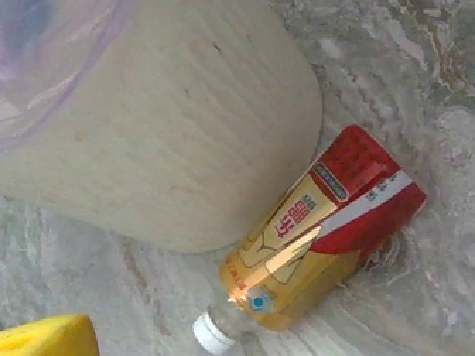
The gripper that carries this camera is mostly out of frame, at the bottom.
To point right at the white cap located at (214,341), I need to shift 7 centimeters left and 22 centimeters down.
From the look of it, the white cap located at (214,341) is 37 centimeters from the camera.
